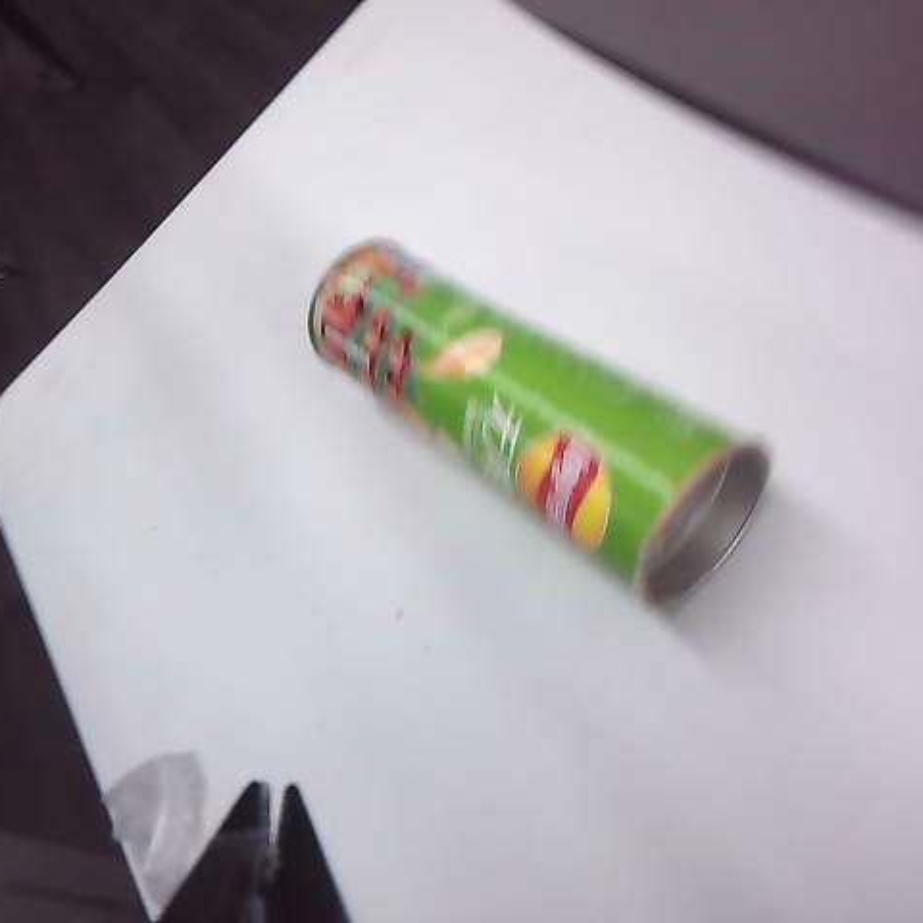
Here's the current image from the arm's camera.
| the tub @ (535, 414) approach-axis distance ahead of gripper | 23.0 centimeters |
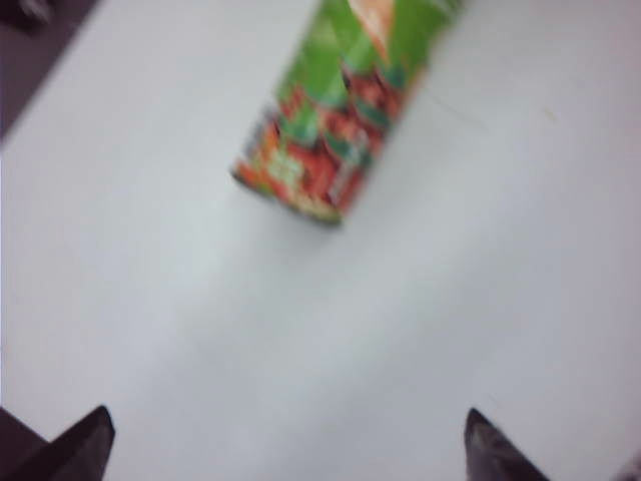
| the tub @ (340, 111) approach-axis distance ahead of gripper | 14.3 centimeters |
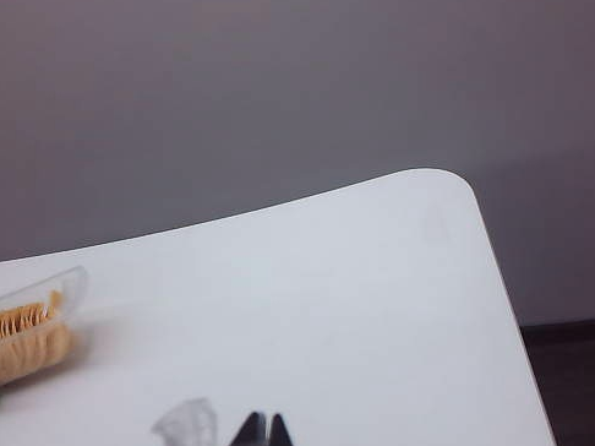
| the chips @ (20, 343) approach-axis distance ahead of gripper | 19.8 centimeters |
